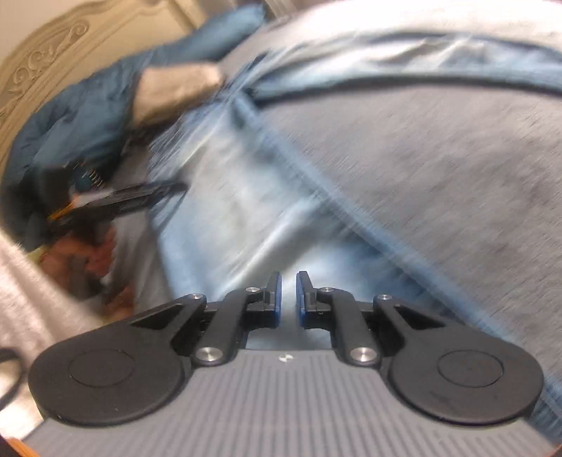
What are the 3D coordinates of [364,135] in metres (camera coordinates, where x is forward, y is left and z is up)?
(0.272, -0.088, 0.097)

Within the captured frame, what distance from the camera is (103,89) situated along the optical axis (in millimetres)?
745

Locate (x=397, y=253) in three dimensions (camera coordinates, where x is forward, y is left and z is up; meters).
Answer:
(0.187, -0.086, -0.024)

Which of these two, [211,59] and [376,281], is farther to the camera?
[211,59]

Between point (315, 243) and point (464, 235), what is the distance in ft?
0.42

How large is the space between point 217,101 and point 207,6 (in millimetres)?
1377

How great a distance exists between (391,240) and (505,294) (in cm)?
10.2

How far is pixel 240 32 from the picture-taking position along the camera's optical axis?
0.93 m

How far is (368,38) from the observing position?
41.6 cm

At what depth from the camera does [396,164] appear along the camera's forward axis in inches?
9.05

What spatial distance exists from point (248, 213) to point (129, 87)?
85.6cm

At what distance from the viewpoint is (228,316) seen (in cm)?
7.8

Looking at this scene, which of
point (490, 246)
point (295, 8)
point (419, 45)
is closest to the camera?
point (490, 246)

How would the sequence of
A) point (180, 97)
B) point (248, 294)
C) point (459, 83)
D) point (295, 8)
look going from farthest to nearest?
point (295, 8) > point (180, 97) > point (459, 83) > point (248, 294)

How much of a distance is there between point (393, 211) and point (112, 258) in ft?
1.17

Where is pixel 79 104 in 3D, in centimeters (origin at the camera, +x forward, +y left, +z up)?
(69.1, 78.3, 44.7)

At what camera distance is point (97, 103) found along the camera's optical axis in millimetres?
692

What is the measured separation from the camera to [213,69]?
27.64 inches

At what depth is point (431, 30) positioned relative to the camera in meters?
0.34

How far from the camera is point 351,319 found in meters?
0.08

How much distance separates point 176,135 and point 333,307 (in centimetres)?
58.9

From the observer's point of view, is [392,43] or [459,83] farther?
[392,43]
